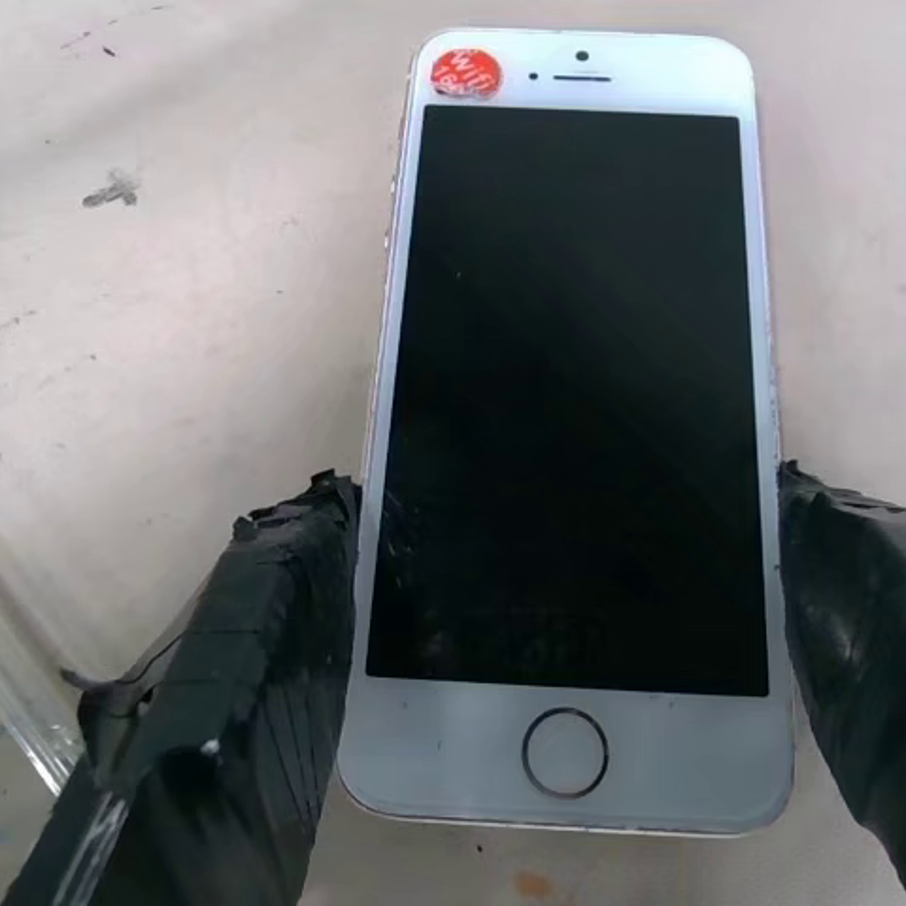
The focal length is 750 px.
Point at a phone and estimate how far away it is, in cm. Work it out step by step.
Pixel: (574, 418)
Edge pixels: (368, 420), (777, 440)
Apparent size = sqrt((777 - 368)^2 + (440 - 420)^2) = 409 px
Real size ≈ 5.5 cm
Distance from the camera = focal length * real size / apparent size = 750 * 5.5 / 409 = 10.1 cm
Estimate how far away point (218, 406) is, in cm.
10.8
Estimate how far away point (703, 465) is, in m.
0.10
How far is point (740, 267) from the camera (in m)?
0.11
